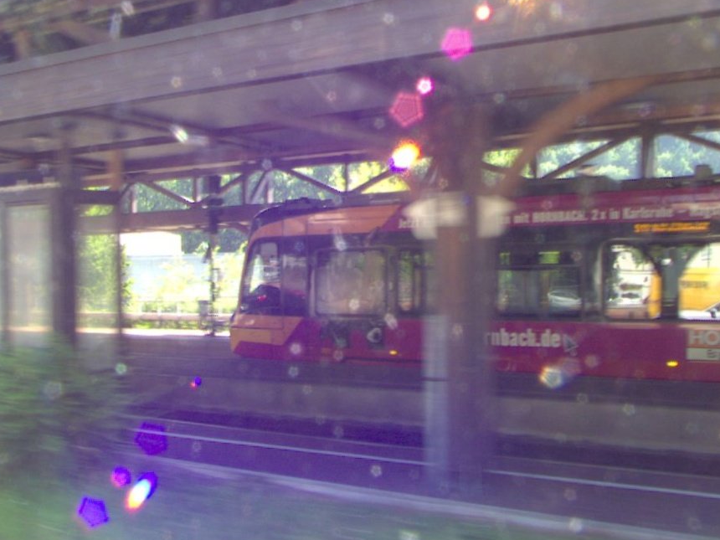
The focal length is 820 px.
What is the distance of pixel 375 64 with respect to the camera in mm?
5116

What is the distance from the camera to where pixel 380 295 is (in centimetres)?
1558

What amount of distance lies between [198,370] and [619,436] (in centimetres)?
715

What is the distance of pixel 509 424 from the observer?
11.7 m

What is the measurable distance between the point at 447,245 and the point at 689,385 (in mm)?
7287

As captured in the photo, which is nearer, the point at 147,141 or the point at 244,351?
the point at 147,141

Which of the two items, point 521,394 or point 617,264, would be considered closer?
point 521,394

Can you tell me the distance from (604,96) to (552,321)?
821cm

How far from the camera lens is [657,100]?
6.98 meters

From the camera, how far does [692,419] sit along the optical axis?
35.5ft

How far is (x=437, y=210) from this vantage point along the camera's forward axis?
22.2 feet

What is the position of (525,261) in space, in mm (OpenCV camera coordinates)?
(3181, -151, 16542)

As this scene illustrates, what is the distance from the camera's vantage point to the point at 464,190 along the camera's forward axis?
6.69 meters

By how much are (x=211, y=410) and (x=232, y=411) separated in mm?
665

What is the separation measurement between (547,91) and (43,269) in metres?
4.48

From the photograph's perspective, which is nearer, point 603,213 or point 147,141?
point 147,141

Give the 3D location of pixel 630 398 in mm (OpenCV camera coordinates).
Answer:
(3617, 1664, 11577)

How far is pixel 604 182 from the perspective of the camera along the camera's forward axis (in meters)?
14.3

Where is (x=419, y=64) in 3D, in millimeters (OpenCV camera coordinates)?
(378, -1287, 5454)

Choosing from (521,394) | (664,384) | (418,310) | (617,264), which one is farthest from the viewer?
(418,310)

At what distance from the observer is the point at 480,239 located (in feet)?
22.2

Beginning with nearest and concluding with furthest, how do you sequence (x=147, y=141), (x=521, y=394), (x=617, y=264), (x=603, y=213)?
(x=147, y=141)
(x=521, y=394)
(x=603, y=213)
(x=617, y=264)

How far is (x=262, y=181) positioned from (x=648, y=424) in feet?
46.4
